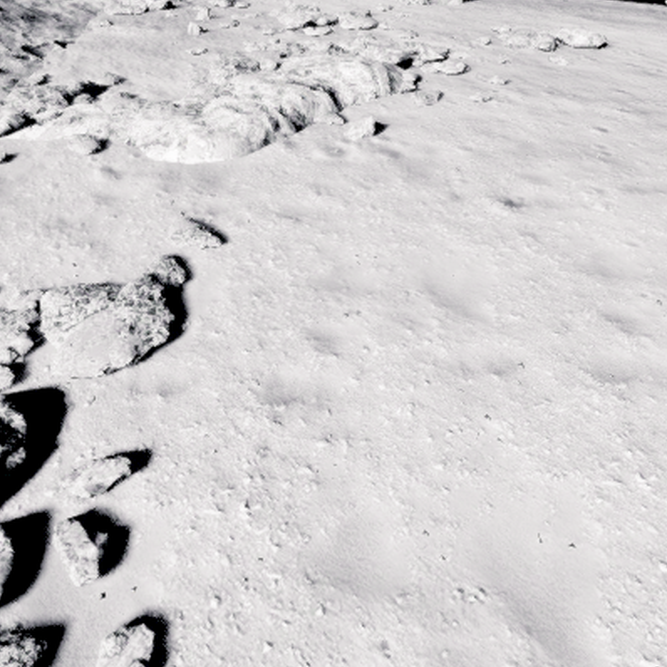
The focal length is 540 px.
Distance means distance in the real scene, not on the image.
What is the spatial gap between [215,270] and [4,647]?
546 centimetres

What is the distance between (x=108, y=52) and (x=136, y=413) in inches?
636

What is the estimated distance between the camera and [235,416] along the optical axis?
21.1ft

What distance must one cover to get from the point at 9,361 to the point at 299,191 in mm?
5820

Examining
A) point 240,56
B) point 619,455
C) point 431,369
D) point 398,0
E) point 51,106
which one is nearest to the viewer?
point 619,455

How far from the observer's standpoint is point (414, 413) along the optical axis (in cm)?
644

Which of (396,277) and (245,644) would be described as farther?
(396,277)

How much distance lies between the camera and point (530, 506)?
5593 millimetres

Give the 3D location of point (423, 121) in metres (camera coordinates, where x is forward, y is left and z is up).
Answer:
(12.96, -2.16, 5.14)

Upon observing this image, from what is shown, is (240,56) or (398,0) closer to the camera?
(240,56)

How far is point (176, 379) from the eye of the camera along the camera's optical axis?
685cm

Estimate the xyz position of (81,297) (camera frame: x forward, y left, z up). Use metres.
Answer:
(7.59, 3.61, 0.52)

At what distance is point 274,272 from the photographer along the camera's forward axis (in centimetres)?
846

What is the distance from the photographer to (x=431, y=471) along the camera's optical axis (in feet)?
19.3

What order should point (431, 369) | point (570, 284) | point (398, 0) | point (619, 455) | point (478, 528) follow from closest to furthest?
point (478, 528) → point (619, 455) → point (431, 369) → point (570, 284) → point (398, 0)

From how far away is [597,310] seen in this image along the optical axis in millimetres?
7727

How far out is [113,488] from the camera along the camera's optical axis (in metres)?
5.77

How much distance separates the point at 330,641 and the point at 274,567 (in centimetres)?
83

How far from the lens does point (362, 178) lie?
1075 centimetres

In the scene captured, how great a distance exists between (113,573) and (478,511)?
3.66 metres

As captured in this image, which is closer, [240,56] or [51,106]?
[51,106]

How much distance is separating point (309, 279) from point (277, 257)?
80 centimetres

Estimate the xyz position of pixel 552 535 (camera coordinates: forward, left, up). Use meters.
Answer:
(5.38, -2.16, -1.99)
